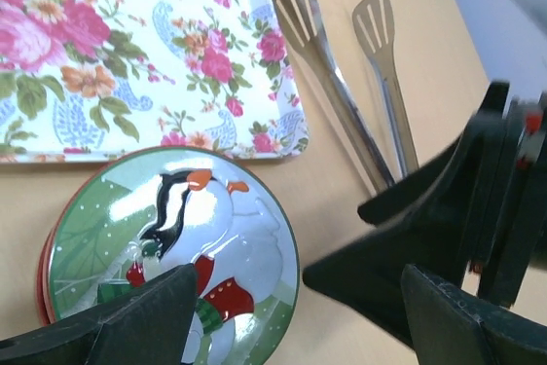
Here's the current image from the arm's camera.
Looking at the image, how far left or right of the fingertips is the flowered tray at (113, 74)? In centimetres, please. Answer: left: 10.4 cm
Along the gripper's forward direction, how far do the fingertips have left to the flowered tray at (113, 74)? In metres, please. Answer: 0.116 m
